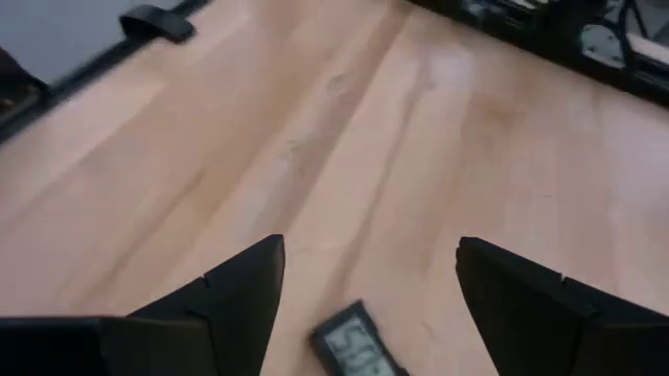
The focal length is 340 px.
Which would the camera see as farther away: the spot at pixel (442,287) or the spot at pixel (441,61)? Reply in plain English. In terms of distance to the camera, between the spot at pixel (442,287) and the spot at pixel (441,61) the larger belongs to the spot at pixel (441,61).
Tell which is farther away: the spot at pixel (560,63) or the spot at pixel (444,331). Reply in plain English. Between the spot at pixel (560,63) and the spot at pixel (444,331), the more distant from the lens is the spot at pixel (560,63).
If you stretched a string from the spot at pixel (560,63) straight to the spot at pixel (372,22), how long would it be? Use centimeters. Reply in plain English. The distance from the spot at pixel (560,63) to the spot at pixel (372,22) is 24 cm.
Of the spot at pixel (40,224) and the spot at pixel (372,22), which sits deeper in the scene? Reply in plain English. In terms of distance to the camera, between the spot at pixel (40,224) and the spot at pixel (372,22) the larger belongs to the spot at pixel (372,22).
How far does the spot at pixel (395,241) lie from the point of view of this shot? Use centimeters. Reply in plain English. The spot at pixel (395,241) appears at a camera distance of 23 cm.
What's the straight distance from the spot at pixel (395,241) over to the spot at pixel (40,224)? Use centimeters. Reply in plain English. The distance separating the spot at pixel (395,241) and the spot at pixel (40,224) is roughly 21 cm.
